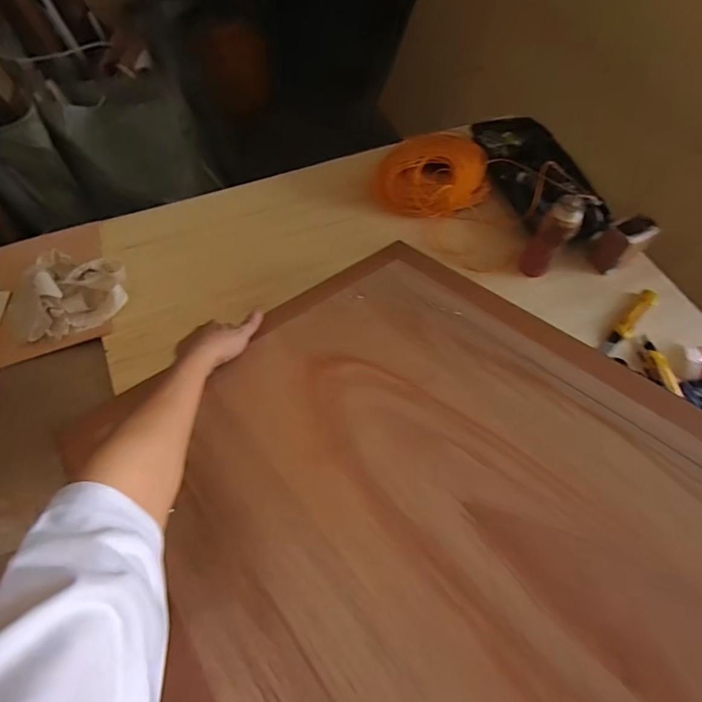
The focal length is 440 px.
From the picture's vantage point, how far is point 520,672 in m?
0.341

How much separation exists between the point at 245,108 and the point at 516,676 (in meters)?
1.810

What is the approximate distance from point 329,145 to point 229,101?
0.430m

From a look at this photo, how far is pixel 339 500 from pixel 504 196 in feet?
2.387

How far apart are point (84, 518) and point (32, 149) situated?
1.378m

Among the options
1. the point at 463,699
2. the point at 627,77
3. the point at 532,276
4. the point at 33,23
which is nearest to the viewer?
the point at 463,699

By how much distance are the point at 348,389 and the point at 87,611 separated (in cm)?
35.9

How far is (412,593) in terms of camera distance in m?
0.384

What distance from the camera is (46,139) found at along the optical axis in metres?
1.189

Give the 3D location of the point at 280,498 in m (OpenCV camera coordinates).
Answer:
(-0.073, 0.153, 0.457)

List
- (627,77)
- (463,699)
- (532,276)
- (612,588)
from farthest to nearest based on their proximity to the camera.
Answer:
(627,77) > (532,276) > (612,588) > (463,699)

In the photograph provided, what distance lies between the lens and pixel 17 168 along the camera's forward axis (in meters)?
1.253

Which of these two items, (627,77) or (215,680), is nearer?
(215,680)

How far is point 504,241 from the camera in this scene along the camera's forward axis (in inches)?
33.80

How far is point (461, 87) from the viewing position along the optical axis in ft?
5.265

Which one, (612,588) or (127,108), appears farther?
(127,108)

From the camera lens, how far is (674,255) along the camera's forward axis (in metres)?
1.252

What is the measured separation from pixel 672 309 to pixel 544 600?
66.0 cm

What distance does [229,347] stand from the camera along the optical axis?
555mm

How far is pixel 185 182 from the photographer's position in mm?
1403

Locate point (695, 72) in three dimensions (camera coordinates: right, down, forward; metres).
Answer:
(0.941, -0.762, 1.202)

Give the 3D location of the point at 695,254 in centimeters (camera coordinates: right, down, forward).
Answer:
(93.7, -26.2, 119.5)

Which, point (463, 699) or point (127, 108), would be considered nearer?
point (463, 699)
